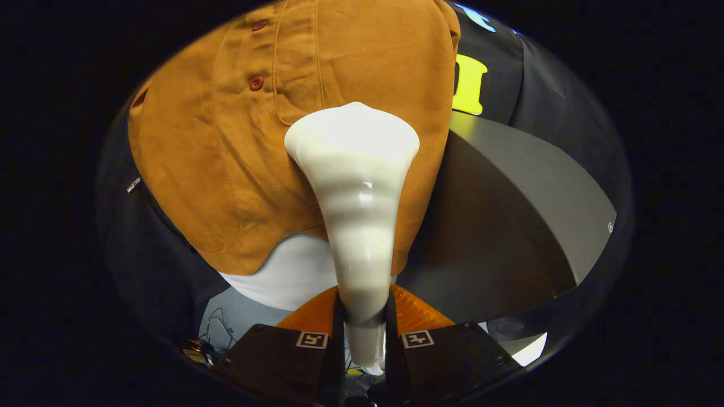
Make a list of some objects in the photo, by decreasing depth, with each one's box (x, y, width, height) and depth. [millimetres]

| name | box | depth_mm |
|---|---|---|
| yellow plastic object | [391, 284, 64, 51] | 93 |
| yellow plastic object | [276, 286, 62, 51] | 92 |

